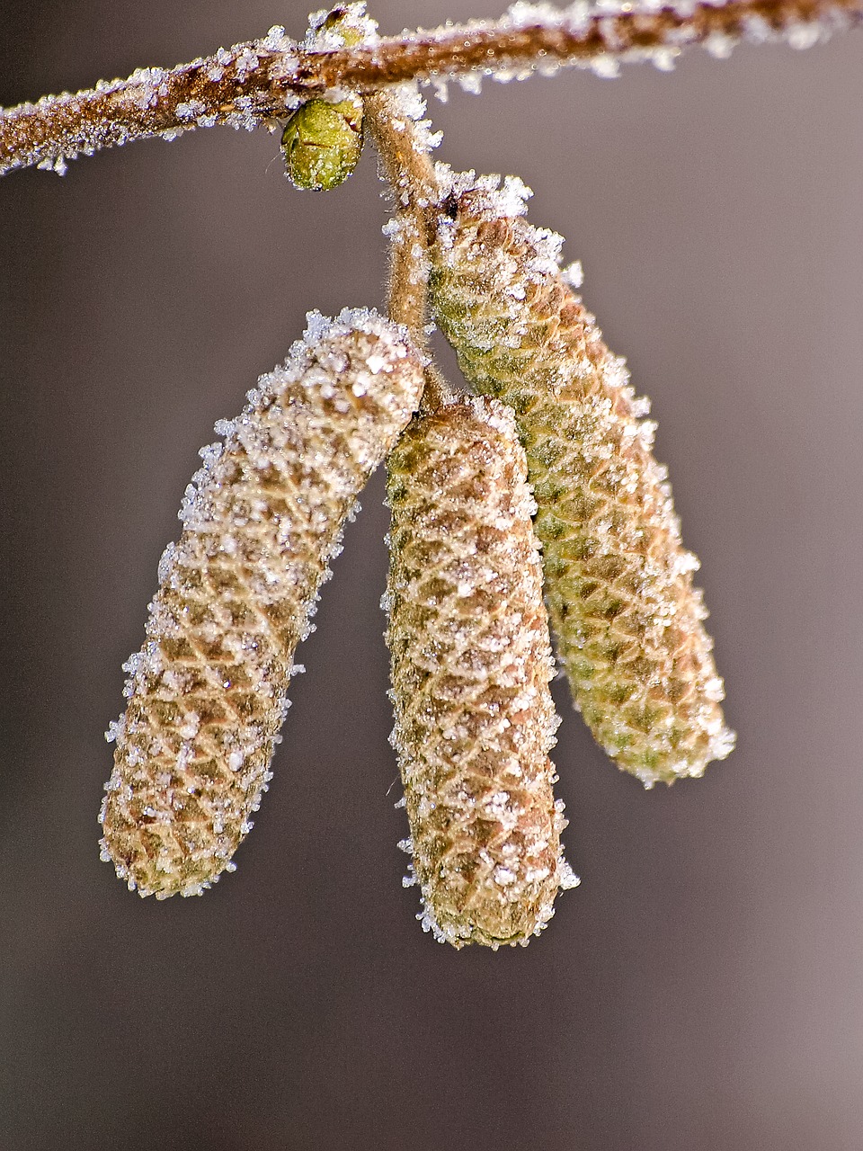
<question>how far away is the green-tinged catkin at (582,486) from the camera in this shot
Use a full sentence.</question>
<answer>As far as I can tell, the green-tinged catkin at (582,486) is 0.048m from the camera.</answer>
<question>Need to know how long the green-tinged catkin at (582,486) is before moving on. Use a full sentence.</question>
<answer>In the real world, the longest dimension of the green-tinged catkin at (582,486) is about 0.023m.</answer>
